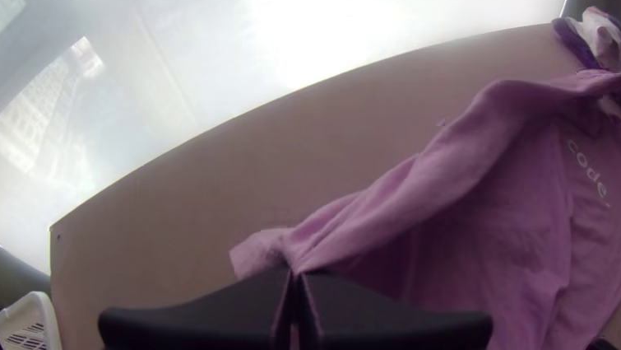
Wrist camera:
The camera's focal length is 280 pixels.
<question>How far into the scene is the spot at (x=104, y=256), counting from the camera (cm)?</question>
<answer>About 23.6 cm.</answer>
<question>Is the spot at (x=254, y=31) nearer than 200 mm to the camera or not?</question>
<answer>No</answer>
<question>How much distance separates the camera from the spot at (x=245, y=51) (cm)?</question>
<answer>39.1 cm, roughly.</answer>
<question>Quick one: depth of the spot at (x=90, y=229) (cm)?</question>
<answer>That's 25.6 cm.</answer>
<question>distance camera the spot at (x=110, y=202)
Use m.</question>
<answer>It's roughly 0.272 m from the lens.</answer>
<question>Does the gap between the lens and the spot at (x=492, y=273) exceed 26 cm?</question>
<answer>No</answer>
